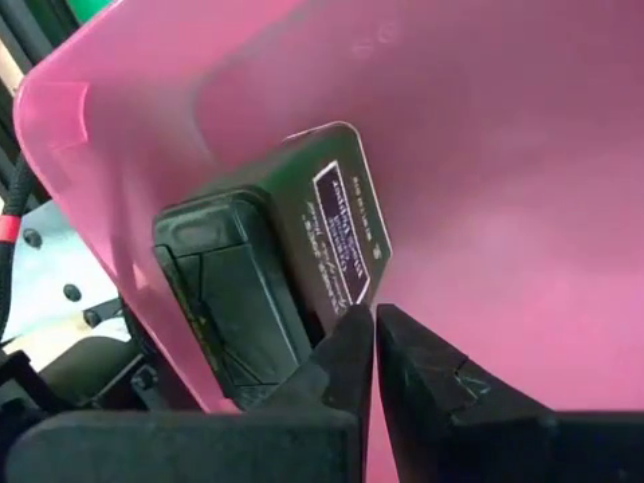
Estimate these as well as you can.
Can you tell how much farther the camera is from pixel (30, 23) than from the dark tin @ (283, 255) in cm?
6.4 cm
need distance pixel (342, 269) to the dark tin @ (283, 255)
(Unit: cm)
3.3 cm
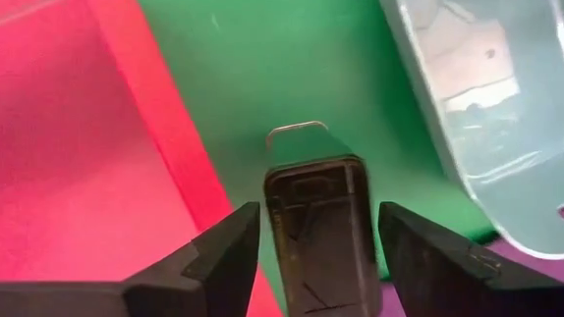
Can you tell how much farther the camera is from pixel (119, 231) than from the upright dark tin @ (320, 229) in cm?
7.0 cm
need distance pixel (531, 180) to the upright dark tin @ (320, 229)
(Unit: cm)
13.1 cm
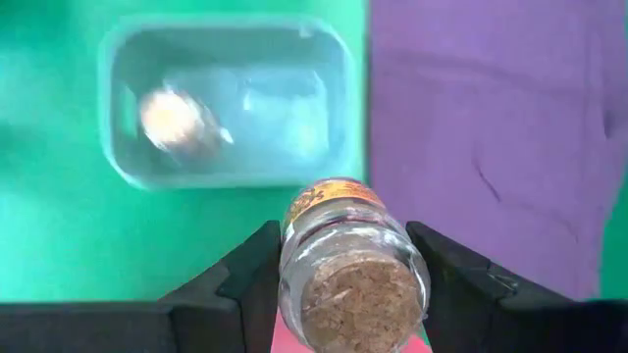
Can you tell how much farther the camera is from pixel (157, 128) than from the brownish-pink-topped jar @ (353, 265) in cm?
12.2 cm
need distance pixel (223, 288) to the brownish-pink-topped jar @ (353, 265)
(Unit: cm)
2.9 cm
